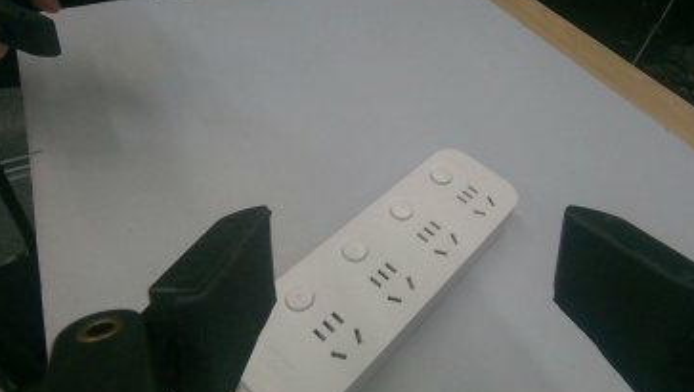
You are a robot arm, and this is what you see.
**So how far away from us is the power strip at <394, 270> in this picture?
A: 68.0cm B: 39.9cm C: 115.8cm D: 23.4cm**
D

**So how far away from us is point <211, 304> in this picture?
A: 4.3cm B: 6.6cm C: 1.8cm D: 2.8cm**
B

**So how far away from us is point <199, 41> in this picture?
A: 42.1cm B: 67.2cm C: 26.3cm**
A

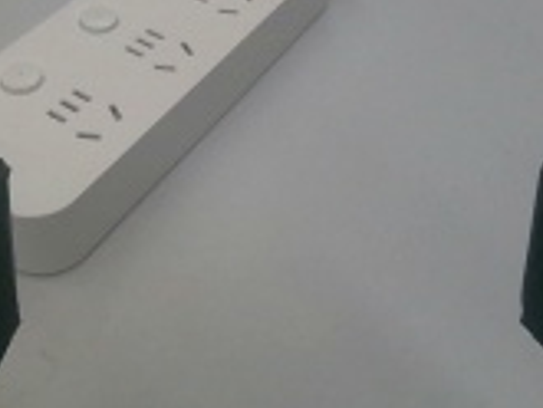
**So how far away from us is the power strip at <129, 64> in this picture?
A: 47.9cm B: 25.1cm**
B

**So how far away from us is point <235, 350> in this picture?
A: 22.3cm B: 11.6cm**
A

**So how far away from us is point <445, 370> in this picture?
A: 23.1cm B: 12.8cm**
A

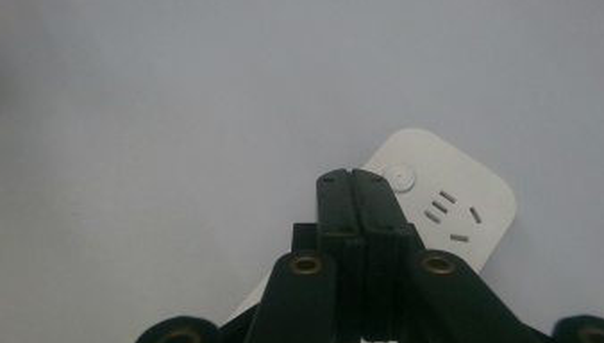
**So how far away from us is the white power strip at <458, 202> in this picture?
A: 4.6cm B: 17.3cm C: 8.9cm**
B

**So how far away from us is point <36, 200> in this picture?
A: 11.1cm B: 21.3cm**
B

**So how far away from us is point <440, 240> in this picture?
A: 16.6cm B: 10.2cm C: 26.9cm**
A

